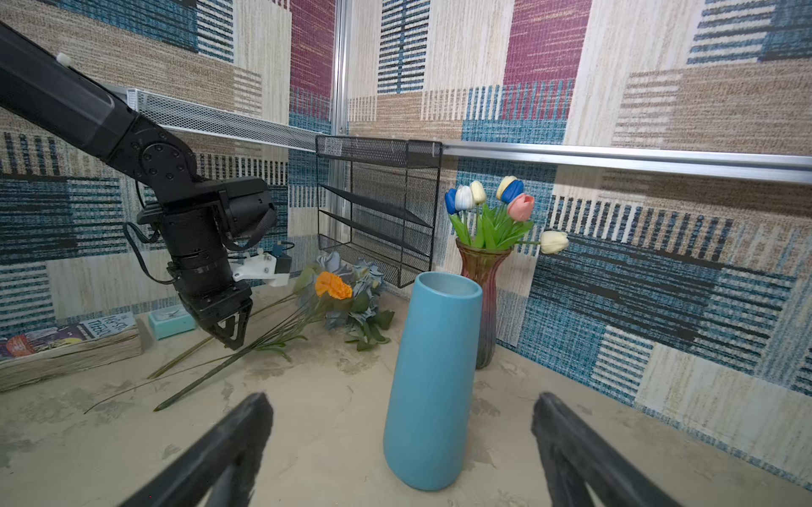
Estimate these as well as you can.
Input: Need the left-right offset of the blue vase wrt the fingertips.
Output: 3.4cm right.
Input: Tool tip moves 7cm along its heading. Still short of the blue vase afterwards?
Output: yes
